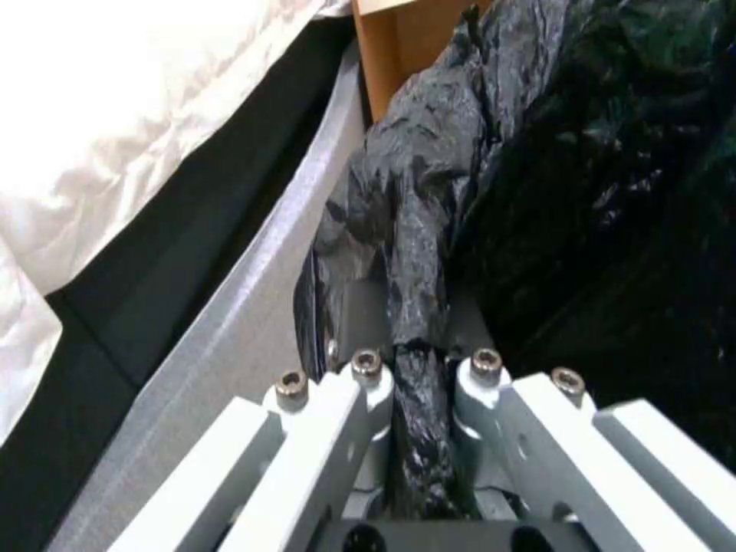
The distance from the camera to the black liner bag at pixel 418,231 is 4.2 inches.
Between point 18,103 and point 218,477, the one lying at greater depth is point 18,103.
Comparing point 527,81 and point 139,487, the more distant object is point 139,487.
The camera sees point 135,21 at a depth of 13.0 inches.
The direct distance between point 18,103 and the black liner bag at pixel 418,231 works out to 11.6 inches.
